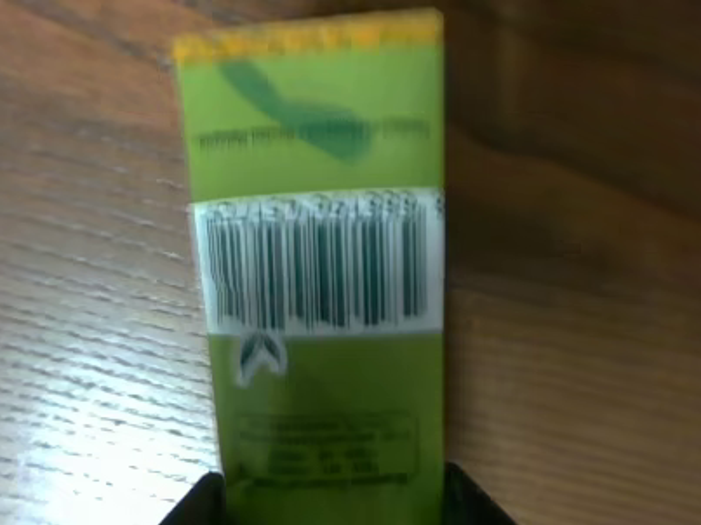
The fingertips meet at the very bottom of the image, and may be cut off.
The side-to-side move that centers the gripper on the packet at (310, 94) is 0.001 metres to the left.
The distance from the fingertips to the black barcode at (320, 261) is 0.044 metres.
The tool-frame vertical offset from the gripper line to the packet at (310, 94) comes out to 0.066 metres up.
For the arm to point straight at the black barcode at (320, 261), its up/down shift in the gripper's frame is 0.044 metres up.
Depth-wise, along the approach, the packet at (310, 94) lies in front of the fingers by 0.011 metres.
